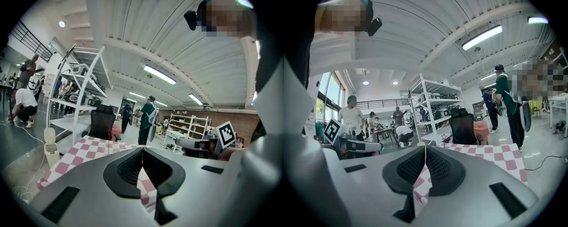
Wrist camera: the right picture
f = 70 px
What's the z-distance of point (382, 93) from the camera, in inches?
I'd estimate 241.6 in.

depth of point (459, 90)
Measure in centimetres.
The depth is 242.0 cm.

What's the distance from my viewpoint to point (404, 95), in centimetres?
I'd say 749.1 cm.

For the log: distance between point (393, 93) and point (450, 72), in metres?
Roughly 6.254 m.

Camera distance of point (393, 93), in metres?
Approximately 6.894 m.

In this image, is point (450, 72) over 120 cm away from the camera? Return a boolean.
true

